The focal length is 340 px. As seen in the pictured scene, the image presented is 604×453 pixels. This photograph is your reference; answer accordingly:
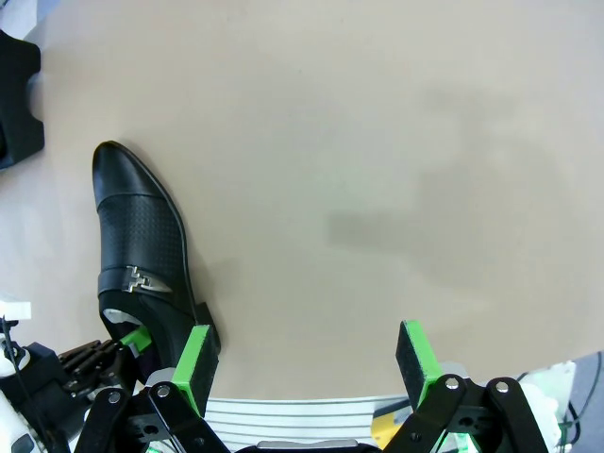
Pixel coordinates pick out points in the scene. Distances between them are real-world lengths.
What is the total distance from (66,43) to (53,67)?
4.0cm

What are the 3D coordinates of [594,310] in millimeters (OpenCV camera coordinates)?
(306, 80, 258)

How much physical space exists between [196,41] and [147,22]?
0.076 metres

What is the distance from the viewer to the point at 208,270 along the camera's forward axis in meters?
0.355

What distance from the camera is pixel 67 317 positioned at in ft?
1.500

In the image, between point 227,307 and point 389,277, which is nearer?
point 389,277

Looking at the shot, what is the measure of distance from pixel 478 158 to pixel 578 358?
258mm

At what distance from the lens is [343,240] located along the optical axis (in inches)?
12.15

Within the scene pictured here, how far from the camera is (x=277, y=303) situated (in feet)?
1.127

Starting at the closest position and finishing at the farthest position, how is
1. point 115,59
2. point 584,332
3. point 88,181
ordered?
point 584,332 → point 115,59 → point 88,181

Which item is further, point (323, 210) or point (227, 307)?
point (227, 307)

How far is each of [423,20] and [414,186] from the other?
0.147 metres

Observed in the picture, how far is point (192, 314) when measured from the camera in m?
0.329

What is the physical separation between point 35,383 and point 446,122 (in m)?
0.412

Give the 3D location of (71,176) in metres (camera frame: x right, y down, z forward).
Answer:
(-0.304, -0.076, 0.378)

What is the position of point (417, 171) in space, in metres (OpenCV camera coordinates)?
(0.098, -0.053, 0.276)

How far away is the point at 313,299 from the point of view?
33.2 centimetres

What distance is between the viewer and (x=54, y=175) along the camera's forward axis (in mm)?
387

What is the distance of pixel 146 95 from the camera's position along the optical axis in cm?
32.1

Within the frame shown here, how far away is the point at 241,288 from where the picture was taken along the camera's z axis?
0.350 metres

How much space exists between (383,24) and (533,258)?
0.813 feet

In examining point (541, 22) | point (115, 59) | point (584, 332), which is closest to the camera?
point (541, 22)

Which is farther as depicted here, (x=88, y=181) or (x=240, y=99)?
(x=88, y=181)
